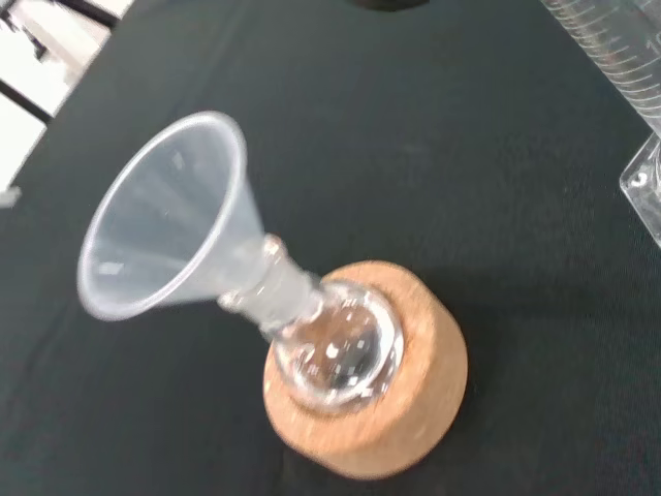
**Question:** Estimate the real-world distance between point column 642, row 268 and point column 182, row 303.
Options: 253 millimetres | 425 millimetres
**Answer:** 253 millimetres

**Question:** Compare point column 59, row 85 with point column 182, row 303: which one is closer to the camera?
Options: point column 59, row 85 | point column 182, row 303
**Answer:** point column 182, row 303

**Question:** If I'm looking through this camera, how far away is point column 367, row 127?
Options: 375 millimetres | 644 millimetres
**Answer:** 375 millimetres

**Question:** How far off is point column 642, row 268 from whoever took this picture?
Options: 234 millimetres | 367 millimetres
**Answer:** 234 millimetres

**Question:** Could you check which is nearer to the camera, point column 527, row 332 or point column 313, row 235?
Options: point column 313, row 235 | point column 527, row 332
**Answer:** point column 527, row 332

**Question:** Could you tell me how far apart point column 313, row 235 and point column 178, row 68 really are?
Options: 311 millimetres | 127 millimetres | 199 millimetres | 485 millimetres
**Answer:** 311 millimetres

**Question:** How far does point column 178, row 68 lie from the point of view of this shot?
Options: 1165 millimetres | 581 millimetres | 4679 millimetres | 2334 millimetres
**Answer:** 581 millimetres

